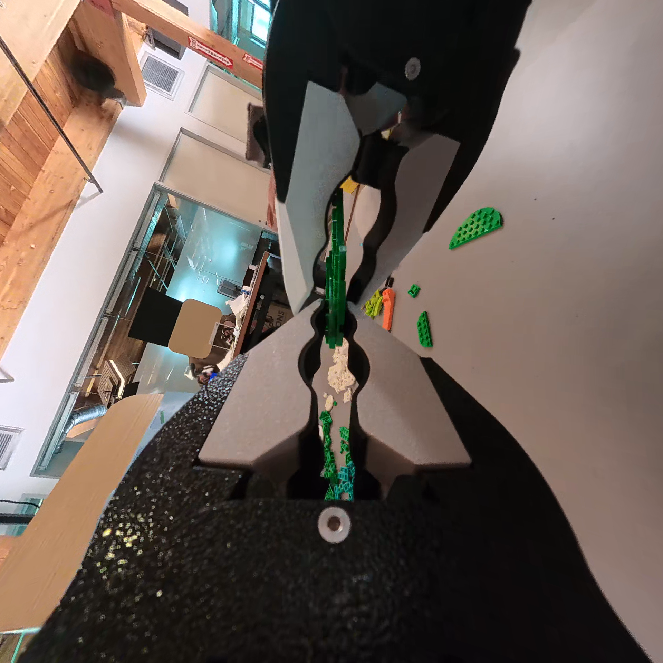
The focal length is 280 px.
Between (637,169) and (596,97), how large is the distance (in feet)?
0.280

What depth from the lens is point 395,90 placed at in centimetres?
10.4

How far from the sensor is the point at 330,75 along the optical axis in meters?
0.095

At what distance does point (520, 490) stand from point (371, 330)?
2.59 inches

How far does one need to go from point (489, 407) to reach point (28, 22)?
4320mm

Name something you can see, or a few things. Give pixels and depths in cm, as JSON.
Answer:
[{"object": "grey worktop", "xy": [538, 358], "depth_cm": 19.5}, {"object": "large green half-round plate", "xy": [475, 227], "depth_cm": 28.6}, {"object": "narrow green wedge plate", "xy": [425, 329], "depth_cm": 31.1}, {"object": "dark green studded plate assembly", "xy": [335, 287], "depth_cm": 11.8}]

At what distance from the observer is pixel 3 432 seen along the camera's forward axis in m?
2.892

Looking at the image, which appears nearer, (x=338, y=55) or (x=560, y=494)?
(x=338, y=55)

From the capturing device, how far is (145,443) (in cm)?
48.3

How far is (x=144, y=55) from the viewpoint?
3.849m

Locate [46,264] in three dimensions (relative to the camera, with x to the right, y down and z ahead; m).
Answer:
(-3.284, -0.770, 3.204)

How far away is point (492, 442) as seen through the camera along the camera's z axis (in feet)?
0.224

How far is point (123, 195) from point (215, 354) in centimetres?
309.6

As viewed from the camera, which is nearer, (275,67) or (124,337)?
(275,67)

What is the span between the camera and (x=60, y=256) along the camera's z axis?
10.724ft

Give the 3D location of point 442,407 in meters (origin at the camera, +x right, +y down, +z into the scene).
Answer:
(0.031, 0.021, 0.077)

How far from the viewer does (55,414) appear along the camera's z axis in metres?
3.089
